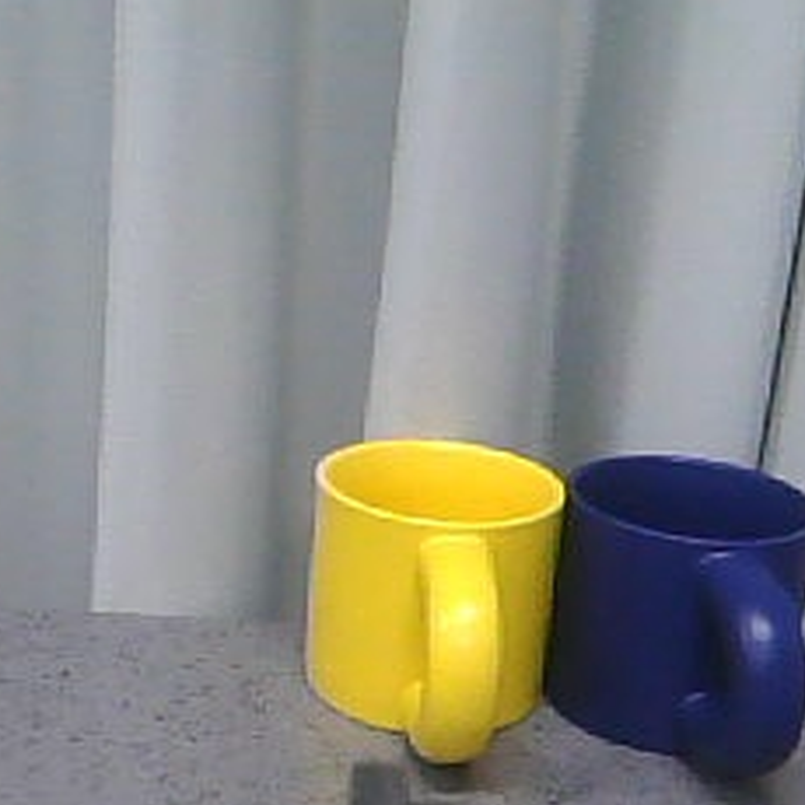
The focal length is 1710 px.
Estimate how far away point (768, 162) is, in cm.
61.4
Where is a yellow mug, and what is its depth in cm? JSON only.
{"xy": [432, 530], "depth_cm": 57.1}
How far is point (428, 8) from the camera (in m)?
0.60
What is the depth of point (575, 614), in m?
0.61
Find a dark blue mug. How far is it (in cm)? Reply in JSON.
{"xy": [691, 554], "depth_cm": 56.9}
